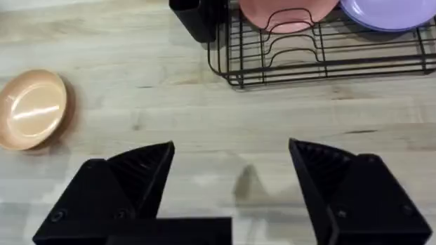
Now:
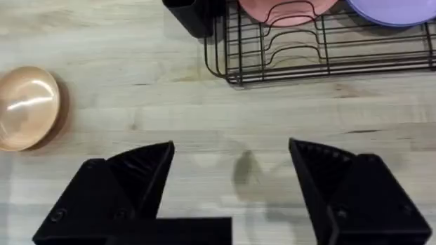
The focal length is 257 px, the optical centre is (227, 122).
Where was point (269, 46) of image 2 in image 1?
[269, 51]
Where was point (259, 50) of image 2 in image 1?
[259, 54]
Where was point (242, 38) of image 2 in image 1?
[243, 44]
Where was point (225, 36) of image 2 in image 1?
[227, 42]
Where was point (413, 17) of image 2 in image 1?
[406, 23]
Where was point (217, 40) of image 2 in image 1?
[219, 46]
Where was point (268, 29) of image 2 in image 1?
[268, 35]
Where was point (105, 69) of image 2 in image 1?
[111, 73]
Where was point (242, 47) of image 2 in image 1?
[243, 52]
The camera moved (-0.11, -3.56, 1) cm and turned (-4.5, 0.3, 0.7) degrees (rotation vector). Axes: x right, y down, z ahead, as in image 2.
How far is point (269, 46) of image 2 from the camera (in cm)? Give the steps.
In image 1: (269, 51)
Lens distortion: small
Corrected for the turn = (269, 51) rotated by (4.5, -0.3, -0.7) degrees = (268, 28)
Disparity in y = 28 − 46 = -18 px
Pixels from centre = 28 − 122 = -94 px
Depth = (focal length × move down − pixels from centre × move ahead) / disparity = (257 × (-3.56) − (-94) × 1) / (-18) = (-914.92 − (-94)) / (-18) = -820.92 / (-18) = 45.6 cm
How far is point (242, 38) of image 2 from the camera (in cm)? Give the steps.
In image 1: (243, 44)
Lens distortion: small
Corrected for the turn = (243, 44) rotated by (4.5, -0.3, -0.7) degrees = (241, 21)
Disparity in y = 21 − 38 = -17 px
Pixels from centre = 21 − 122 = -101 px
Depth = (focal length × move down − pixels from centre × move ahead) / disparity = (257 × (-3.56) − (-101) × 1) / (-17) = (-914.92 − (-101)) / (-17) = -813.92 / (-17) = 47.9 cm
